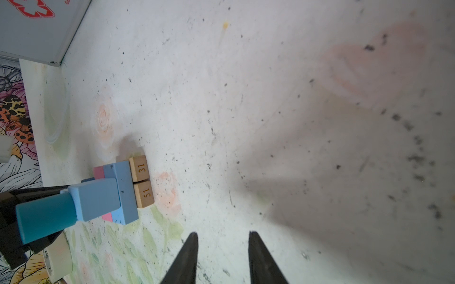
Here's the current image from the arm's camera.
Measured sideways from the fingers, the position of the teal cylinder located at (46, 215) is 14.3 cm left.
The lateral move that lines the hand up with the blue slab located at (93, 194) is 11.4 cm left.
